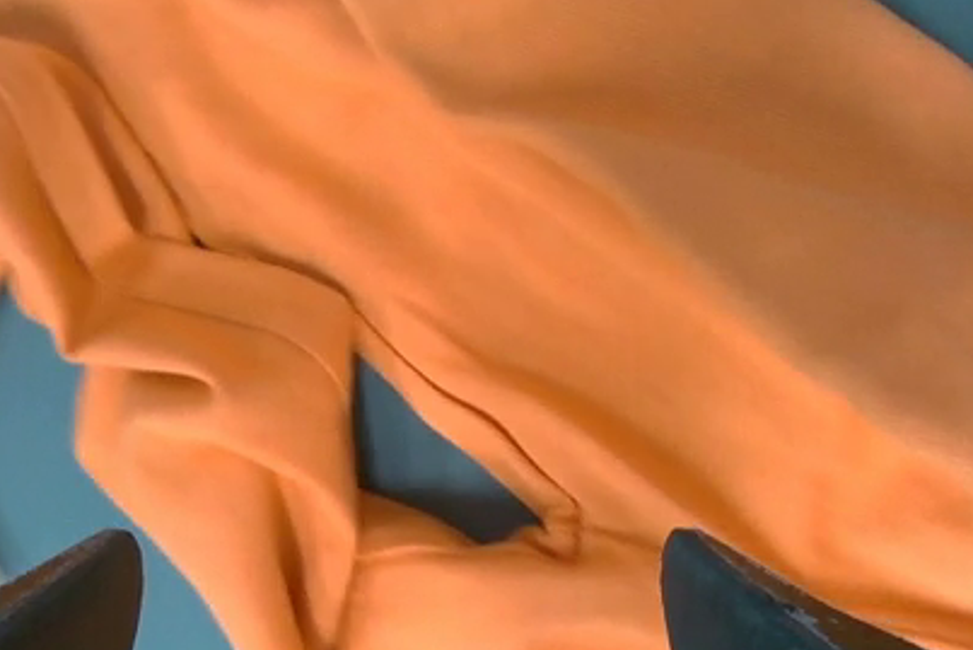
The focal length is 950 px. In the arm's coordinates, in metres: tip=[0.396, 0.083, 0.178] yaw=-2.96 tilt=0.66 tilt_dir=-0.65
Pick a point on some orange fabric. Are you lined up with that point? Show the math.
Orange fabric: at (496, 114)
Where the gripper would land if it went straight down: (650, 306)
Offset right in the image ~ -0.040 m
Offset up in the image ~ 0.053 m
Image right, in the arm's axes = (cos(yaw), sin(yaw)) = (cos(-2.96), sin(-2.96)) = (-0.984, -0.181)
Image up, in the arm's axes = (-sin(yaw), cos(yaw)) = (0.181, -0.984)
Move = offset right * image right + offset up * image up = -0.040 * (-0.984, -0.181) + 0.053 * (0.181, -0.984) = (0.049, -0.045) m
Target = tip + move = (0.396, 0.083) + (0.049, -0.045) = (0.445, 0.038) m
Length of the move = sqrt(0.049**2 + (-0.045)**2) = 0.067 m
Lined up (within 0.02 m)? 0.067 >= 0.02, so no
